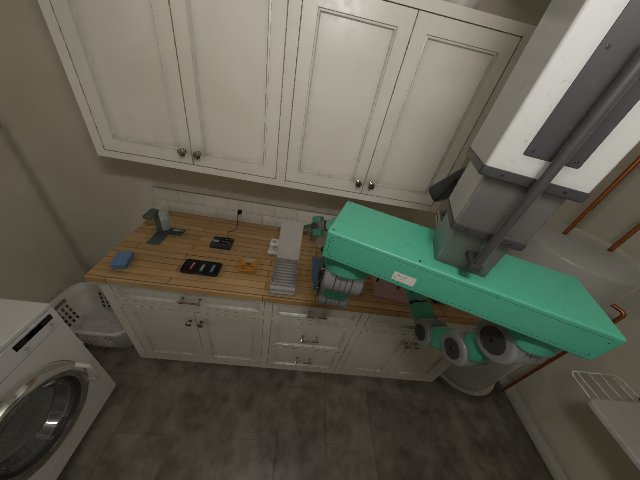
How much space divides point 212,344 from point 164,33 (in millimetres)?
1513

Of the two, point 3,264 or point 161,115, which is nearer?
point 161,115

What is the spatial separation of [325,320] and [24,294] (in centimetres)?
187.9

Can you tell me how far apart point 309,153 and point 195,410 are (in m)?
1.679

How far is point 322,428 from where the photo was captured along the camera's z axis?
1.494 meters

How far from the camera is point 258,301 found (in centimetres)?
118.2

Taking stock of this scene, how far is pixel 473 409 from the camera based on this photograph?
5.751 ft

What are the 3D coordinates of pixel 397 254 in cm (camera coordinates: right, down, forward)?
(16.8, 3.1, 50.1)

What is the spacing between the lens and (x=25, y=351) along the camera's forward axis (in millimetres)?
903

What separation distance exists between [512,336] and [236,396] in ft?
5.385

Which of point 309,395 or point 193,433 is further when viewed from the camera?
point 309,395

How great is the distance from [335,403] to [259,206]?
145.3 centimetres

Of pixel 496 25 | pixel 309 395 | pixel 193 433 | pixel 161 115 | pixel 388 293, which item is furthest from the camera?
pixel 309 395

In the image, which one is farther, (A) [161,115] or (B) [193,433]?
(B) [193,433]

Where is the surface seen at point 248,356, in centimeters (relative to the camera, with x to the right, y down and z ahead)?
(-47.8, 77.8, 154.6)

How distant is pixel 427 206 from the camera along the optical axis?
114.2 cm

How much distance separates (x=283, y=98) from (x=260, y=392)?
175.6 cm

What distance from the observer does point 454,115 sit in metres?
0.908

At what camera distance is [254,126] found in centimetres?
93.3

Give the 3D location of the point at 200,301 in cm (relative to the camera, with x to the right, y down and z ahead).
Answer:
(-61.8, 31.8, 119.7)

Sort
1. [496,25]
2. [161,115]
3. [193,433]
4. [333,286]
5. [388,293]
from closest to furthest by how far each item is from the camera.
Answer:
[333,286]
[496,25]
[161,115]
[388,293]
[193,433]

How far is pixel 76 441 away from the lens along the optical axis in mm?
1218

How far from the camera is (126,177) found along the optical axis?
54.72 inches
